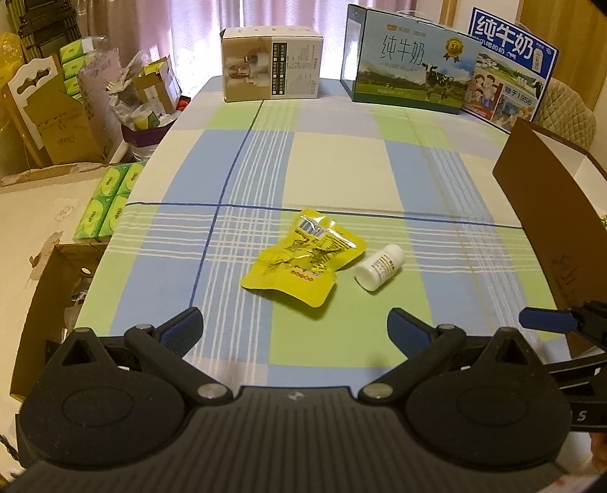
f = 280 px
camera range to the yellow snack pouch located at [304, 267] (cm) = 23.8
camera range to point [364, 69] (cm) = 44.8
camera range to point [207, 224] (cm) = 29.1
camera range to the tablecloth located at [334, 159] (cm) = 37.2
